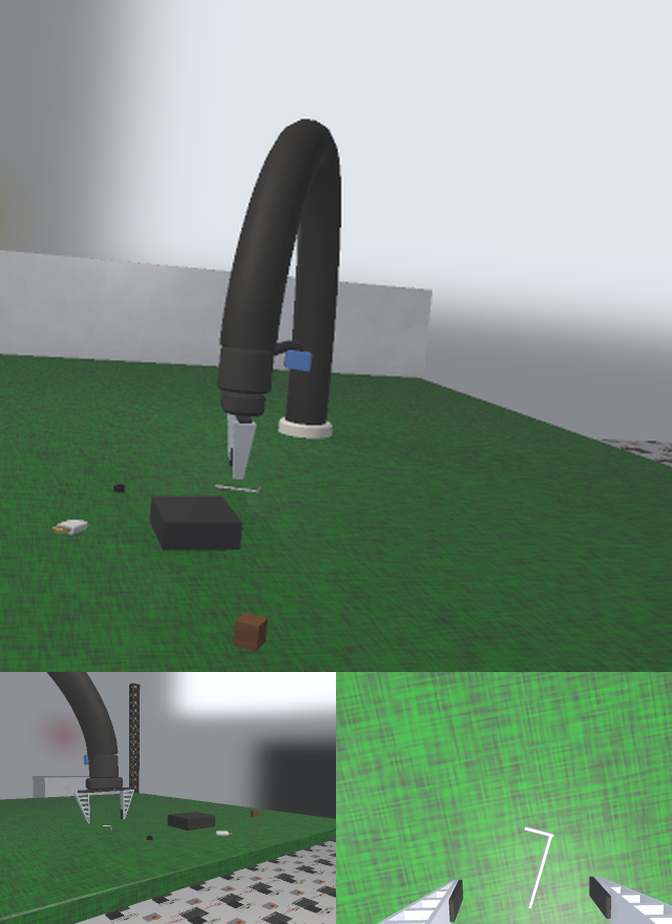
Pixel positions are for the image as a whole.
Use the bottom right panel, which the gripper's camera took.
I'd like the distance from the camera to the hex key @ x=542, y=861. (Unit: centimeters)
About 15.2 centimeters
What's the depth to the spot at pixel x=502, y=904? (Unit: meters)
About 0.156 meters
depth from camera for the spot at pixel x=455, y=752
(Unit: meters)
About 0.147 meters
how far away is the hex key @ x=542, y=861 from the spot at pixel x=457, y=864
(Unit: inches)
About 2.3 inches
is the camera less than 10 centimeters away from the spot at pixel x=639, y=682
No
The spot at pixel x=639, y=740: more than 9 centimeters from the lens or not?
Yes
